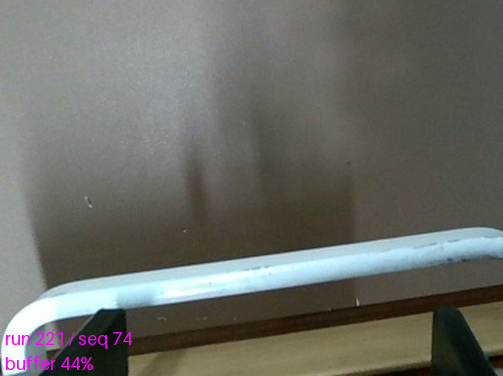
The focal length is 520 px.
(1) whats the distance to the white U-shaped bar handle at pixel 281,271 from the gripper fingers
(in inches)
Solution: 0.7
